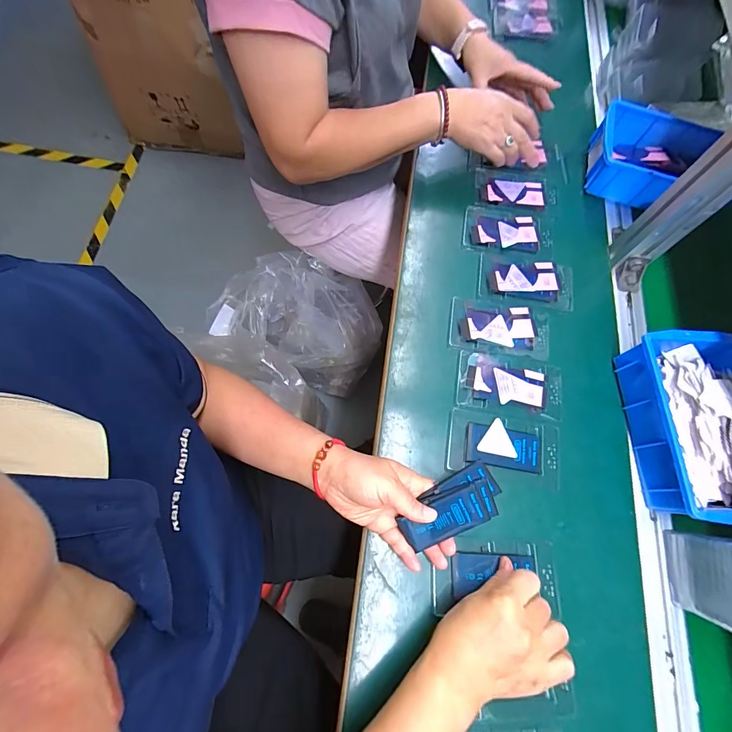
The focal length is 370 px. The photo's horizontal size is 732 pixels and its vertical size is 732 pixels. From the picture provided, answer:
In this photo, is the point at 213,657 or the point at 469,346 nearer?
the point at 213,657

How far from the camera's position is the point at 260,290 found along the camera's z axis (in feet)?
2.890

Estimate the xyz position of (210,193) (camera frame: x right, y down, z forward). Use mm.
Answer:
(-643, -715, 1549)

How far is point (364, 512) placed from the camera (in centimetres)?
37.7

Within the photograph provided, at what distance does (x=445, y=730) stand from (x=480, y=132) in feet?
2.122

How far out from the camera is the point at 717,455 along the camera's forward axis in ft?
1.288

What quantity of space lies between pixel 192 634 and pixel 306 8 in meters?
0.587

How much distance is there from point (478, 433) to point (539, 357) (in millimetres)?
130

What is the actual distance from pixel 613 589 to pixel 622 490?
0.105 metres

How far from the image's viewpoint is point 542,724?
34.7 centimetres

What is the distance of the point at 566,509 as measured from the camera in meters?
0.415

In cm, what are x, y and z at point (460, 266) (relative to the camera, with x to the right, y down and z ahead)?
(13.2, -13.8, 52.0)

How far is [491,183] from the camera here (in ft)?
1.834

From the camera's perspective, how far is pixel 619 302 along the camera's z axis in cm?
52.6

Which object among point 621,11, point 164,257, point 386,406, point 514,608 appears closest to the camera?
point 514,608

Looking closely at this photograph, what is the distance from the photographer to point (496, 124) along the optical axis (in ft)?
1.649

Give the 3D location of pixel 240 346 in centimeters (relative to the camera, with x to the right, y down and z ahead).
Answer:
(-21.8, -3.5, 65.3)

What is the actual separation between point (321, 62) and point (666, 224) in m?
0.456

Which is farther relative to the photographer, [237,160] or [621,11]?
[237,160]

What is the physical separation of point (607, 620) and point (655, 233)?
1.469 feet

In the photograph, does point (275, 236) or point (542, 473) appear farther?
point (275, 236)

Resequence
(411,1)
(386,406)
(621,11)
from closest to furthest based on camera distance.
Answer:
(386,406) → (411,1) → (621,11)

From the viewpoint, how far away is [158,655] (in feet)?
0.769
